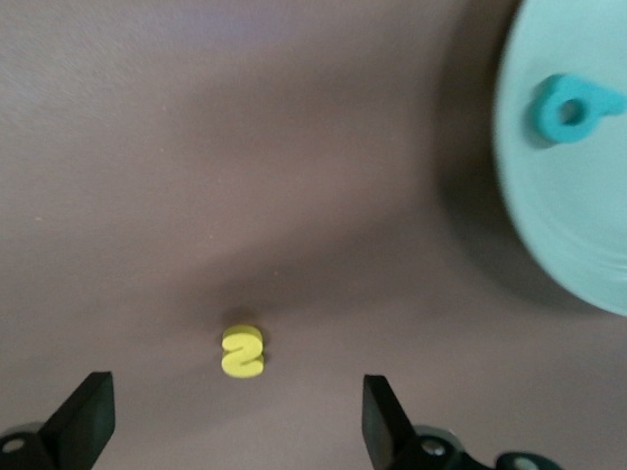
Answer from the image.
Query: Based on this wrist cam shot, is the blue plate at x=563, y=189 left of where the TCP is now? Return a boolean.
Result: false
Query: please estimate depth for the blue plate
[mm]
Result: 185
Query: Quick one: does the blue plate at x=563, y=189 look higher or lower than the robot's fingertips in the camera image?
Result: higher
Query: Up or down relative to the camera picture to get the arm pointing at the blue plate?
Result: up
